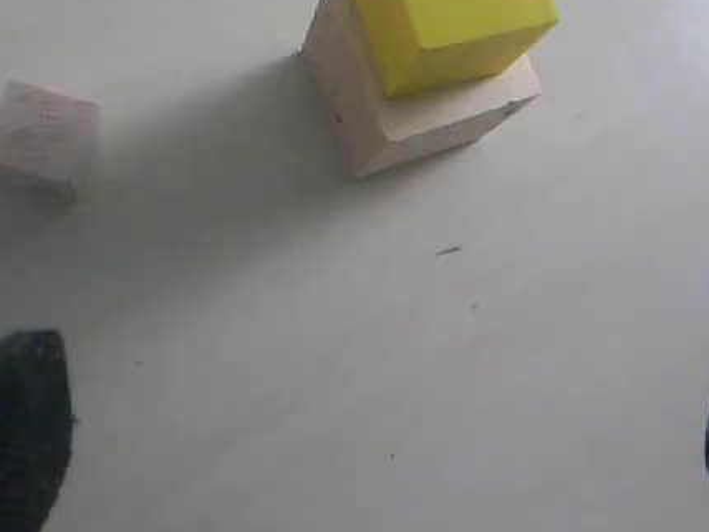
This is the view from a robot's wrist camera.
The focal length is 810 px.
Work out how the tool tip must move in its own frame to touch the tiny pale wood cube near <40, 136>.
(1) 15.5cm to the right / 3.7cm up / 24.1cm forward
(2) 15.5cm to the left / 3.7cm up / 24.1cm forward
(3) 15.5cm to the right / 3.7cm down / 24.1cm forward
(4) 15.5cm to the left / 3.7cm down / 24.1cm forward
(4)

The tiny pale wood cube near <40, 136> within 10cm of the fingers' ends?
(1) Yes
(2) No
(2)

